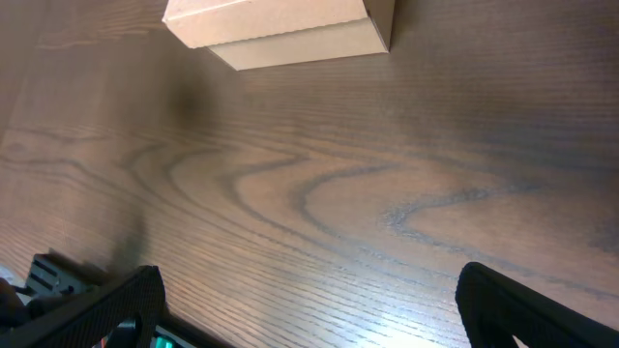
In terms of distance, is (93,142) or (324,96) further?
(93,142)

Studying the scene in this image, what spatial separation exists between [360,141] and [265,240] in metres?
0.14

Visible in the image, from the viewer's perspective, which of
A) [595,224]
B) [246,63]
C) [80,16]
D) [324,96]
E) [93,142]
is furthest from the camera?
[80,16]

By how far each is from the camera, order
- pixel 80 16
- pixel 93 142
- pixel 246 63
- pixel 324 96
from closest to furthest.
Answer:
1. pixel 324 96
2. pixel 246 63
3. pixel 93 142
4. pixel 80 16

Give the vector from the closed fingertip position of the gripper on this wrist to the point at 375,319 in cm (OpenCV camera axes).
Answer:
(5.7, 8.6, 16.1)

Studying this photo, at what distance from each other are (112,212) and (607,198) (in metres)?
0.54

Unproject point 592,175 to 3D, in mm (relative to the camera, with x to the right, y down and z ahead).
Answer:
(193, 2, 210)

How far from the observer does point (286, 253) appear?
1.006 feet

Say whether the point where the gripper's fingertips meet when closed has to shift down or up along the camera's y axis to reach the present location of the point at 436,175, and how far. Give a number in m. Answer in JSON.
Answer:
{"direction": "up", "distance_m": 0.032}

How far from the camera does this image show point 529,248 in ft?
0.71

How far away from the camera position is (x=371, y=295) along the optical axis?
0.857ft

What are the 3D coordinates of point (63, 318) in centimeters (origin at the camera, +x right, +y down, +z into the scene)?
(-4.8, 2.9, 6.2)

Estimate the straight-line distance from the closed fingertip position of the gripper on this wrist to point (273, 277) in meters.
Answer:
0.23

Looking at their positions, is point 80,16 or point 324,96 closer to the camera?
point 324,96

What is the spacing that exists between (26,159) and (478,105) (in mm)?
802

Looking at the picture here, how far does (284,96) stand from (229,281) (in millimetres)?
209

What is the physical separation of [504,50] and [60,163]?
68.1cm

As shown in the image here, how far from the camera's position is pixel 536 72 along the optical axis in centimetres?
23.9

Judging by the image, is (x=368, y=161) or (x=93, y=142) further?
(x=93, y=142)

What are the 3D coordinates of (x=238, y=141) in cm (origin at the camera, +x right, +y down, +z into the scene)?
(-8.0, -3.6, 36.7)

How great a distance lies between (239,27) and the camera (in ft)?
0.93

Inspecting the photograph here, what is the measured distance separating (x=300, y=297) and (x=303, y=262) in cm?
3.2

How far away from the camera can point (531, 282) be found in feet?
0.70

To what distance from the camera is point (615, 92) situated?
0.21m

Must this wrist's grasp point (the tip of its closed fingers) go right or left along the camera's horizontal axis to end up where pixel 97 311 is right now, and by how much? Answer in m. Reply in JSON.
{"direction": "left", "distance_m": 0.046}

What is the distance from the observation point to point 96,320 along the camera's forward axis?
2.68 inches

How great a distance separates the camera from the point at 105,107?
1.725ft
